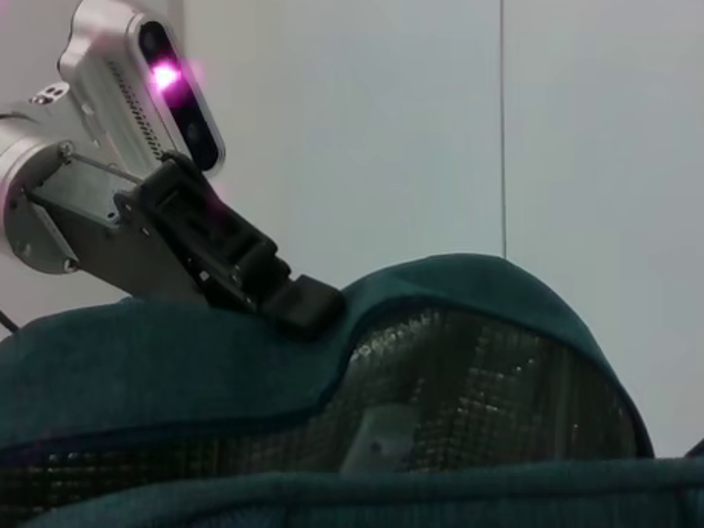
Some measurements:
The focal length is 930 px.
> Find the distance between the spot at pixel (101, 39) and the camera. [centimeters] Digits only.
46.1
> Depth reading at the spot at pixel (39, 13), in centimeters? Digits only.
134.2
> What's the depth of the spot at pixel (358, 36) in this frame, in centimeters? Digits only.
82.2
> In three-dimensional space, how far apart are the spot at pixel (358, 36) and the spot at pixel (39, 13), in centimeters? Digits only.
69.3
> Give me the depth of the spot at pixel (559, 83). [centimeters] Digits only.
60.4
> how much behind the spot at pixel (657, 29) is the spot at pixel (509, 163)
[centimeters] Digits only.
12.1
